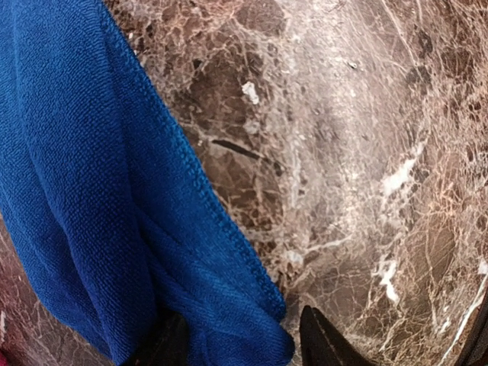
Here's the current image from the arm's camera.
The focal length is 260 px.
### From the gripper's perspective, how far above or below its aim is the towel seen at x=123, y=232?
Up: 4.3 cm

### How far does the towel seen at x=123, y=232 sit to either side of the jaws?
Left: 3.8 cm

